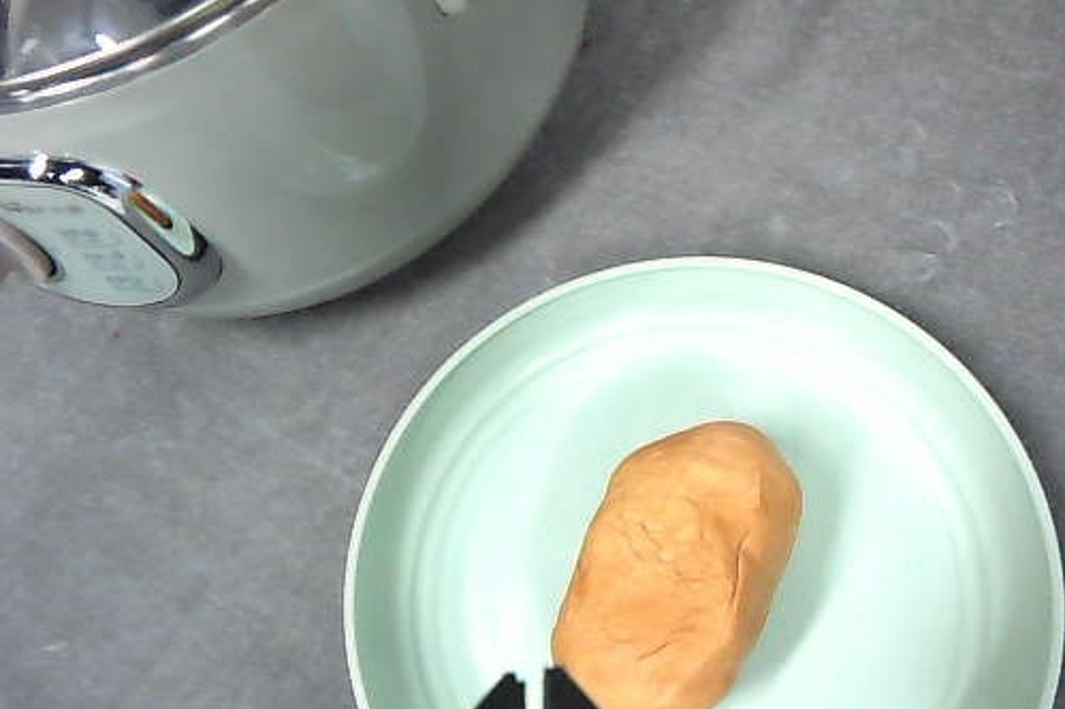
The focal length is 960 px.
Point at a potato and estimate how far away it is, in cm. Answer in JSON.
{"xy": [690, 537], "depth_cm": 24.3}
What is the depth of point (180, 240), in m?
0.281
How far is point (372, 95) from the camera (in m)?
0.261
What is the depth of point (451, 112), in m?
0.284
